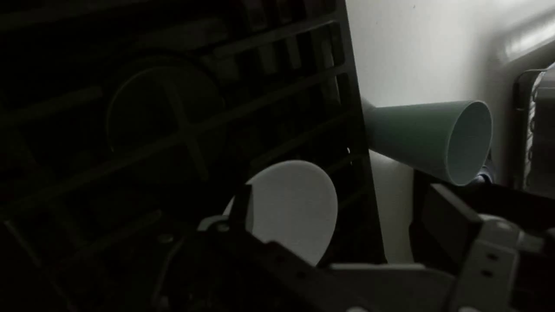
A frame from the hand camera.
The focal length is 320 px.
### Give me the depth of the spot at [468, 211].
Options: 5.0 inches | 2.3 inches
5.0 inches

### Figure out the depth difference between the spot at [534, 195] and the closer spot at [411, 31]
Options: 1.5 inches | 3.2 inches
3.2 inches

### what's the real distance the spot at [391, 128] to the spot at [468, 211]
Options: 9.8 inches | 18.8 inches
9.8 inches

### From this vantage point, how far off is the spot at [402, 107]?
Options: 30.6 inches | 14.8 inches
14.8 inches

